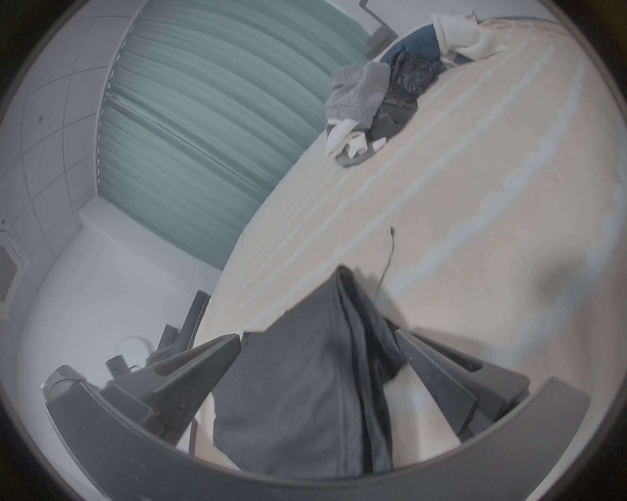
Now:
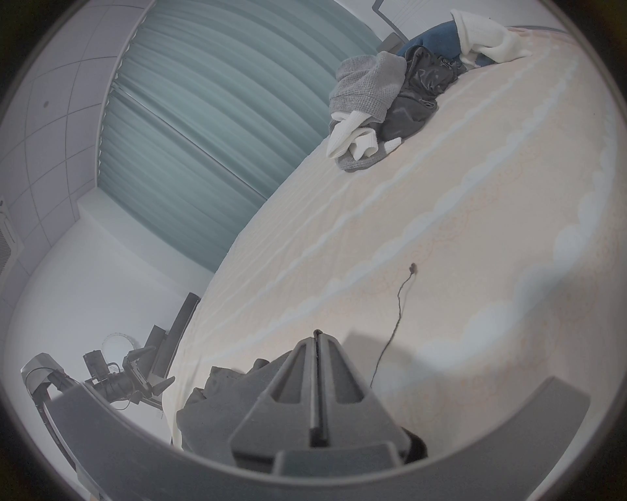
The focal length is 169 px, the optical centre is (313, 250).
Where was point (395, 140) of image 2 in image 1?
[381, 139]
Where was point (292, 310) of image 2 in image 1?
[309, 275]
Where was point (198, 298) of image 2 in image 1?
[207, 295]
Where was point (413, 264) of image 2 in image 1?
[391, 228]
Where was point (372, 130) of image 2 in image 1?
[362, 133]
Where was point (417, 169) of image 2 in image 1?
[396, 165]
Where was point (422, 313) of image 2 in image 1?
[395, 255]
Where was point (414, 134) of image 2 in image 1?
[396, 134]
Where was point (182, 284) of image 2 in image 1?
[190, 282]
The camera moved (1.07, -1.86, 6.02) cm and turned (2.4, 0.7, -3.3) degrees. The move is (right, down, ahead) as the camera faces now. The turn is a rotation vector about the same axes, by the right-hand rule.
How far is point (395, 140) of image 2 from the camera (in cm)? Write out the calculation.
Match in image 1: (381, 139)
Lens distortion: too large to triangulate
Depth ≈ 18.6 cm
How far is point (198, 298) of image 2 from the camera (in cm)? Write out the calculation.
Match in image 1: (207, 295)
Lens distortion: too large to triangulate
Depth ≈ 204.7 cm
